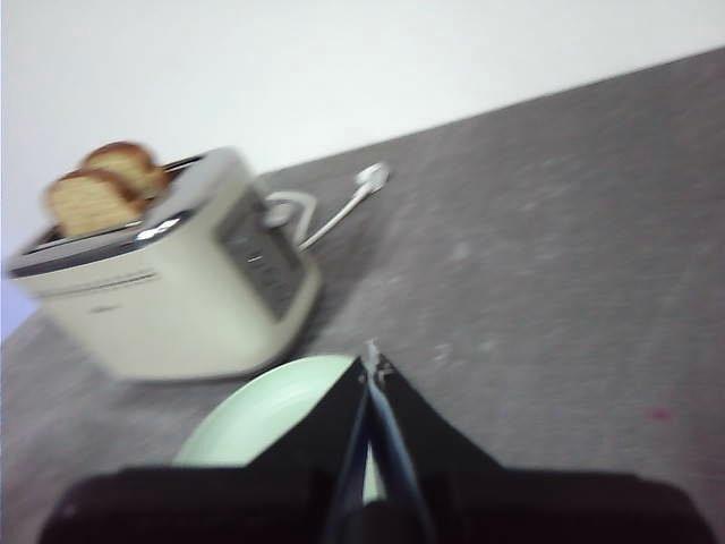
Prompt: Should the toaster at (169, 296) be moved right or left so that it lands in the horizontal middle of the photo?
(1) left (2) right
Response: 2

Prompt: which way sideways does the plate at (267, 421) need to go in the picture to line up with the gripper?
(1) left (2) right
Response: 2

Prompt: Picture-wise, is the plate at (267, 421) up or down from the toaster at (169, 296)?
(1) down (2) up
Response: 1

